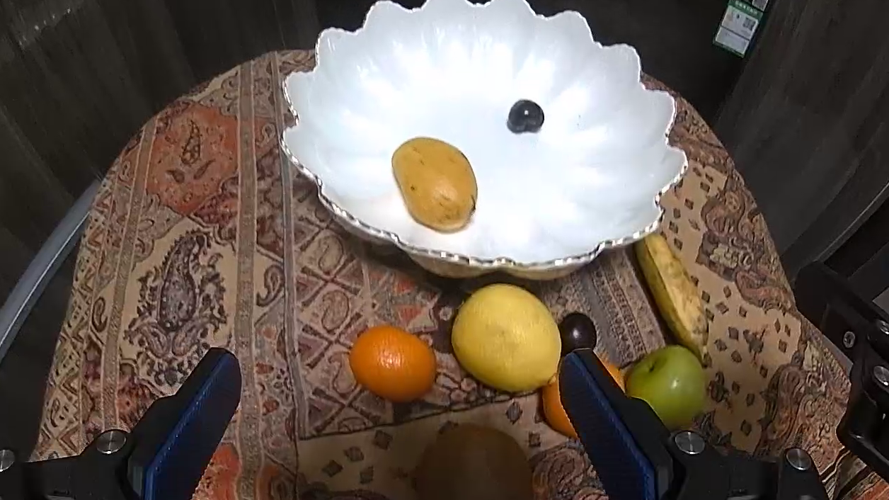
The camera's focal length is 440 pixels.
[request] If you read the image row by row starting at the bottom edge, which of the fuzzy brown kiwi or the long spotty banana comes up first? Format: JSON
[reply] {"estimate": "the fuzzy brown kiwi"}
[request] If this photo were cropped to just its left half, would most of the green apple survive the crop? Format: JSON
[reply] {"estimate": "no"}
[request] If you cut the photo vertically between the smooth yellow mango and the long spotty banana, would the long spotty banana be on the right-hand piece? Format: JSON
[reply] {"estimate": "yes"}
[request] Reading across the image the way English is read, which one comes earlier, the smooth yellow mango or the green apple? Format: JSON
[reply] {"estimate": "the smooth yellow mango"}
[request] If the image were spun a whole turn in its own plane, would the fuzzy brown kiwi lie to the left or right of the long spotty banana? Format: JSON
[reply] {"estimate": "left"}
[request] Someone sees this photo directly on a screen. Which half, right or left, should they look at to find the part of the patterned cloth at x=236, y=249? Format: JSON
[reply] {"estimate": "left"}
